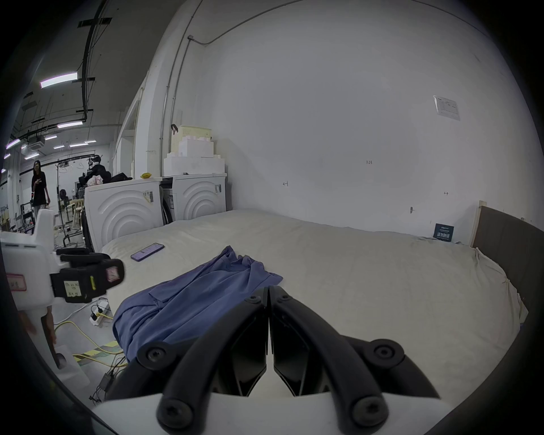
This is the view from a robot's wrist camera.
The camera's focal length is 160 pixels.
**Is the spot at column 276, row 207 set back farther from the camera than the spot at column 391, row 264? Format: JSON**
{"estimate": true}

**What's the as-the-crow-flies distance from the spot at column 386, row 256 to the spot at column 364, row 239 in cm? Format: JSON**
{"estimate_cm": 21}

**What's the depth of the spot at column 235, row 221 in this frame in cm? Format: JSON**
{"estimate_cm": 107}

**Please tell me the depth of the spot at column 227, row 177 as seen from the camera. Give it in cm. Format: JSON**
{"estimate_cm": 165}

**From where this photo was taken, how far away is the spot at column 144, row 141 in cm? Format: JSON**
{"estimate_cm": 142}

